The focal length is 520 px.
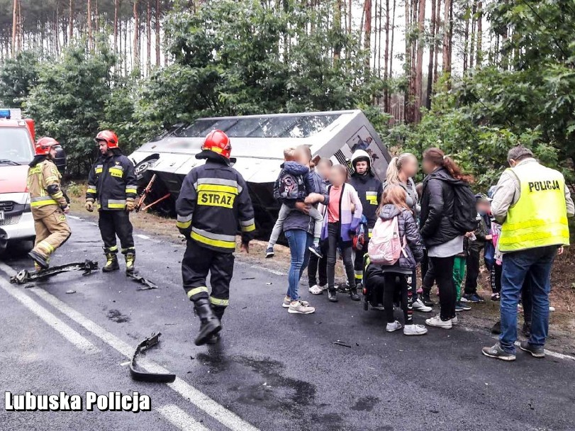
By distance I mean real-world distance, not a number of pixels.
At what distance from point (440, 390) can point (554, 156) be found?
4015 millimetres

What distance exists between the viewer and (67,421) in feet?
10.3

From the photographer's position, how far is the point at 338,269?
7621 millimetres

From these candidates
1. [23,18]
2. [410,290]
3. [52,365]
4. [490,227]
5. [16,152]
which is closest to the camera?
[52,365]

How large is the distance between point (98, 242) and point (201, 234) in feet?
18.9

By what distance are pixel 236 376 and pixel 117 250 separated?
393cm

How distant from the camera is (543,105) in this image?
658 centimetres

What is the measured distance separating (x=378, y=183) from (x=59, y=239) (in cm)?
416

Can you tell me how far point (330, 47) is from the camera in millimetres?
13654

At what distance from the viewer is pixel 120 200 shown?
677cm

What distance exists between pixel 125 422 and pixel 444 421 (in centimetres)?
192

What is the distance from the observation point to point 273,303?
573 cm

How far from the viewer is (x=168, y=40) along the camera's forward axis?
50.3 feet

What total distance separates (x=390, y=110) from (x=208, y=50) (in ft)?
41.8

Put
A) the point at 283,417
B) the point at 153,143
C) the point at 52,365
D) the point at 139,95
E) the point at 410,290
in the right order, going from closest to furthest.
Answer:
the point at 283,417 → the point at 52,365 → the point at 410,290 → the point at 153,143 → the point at 139,95

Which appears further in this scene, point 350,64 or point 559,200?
point 350,64

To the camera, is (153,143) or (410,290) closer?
(410,290)

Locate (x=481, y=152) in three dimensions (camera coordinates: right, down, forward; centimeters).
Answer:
(282, -91, 760)

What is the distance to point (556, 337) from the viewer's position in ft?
15.5

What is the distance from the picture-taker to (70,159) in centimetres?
2052

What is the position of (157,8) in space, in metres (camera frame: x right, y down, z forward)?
(-7.98, -12.68, 31.93)

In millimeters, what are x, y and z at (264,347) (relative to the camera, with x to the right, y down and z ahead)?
(-190, 1109, 4386)

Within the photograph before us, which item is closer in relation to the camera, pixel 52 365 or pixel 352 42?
pixel 52 365
